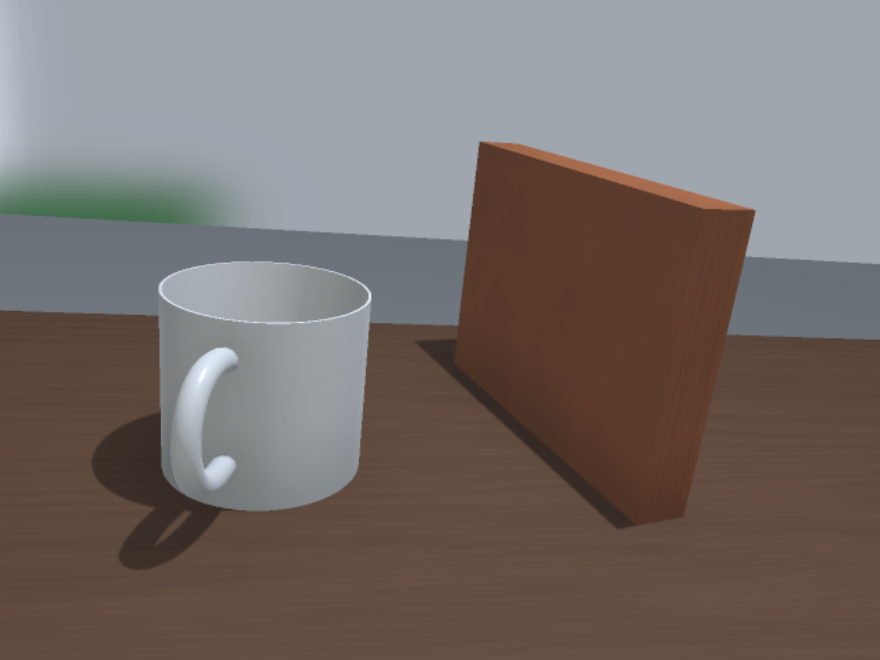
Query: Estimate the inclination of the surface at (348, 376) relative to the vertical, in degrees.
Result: 0 degrees
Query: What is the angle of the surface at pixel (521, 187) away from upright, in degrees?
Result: 0 degrees
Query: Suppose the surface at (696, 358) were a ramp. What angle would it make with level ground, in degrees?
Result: 90 degrees
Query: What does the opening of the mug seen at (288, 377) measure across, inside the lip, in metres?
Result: 0.083 m
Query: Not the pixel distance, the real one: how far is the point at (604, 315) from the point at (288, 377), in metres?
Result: 0.140 m
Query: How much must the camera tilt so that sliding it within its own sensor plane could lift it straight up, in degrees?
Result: 19 degrees
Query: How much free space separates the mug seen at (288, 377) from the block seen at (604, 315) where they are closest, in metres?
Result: 0.094 m
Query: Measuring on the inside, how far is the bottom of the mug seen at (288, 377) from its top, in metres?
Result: 0.077 m
